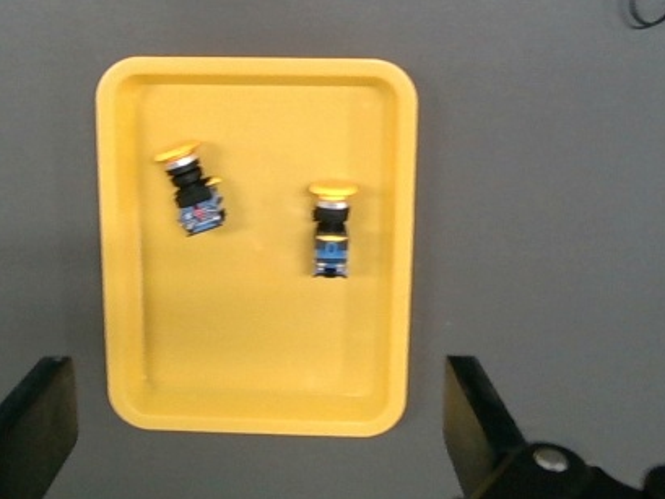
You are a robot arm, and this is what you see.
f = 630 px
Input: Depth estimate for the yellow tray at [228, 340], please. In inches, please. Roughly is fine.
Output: 23 in
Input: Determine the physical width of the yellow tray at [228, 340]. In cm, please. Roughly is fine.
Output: 26 cm
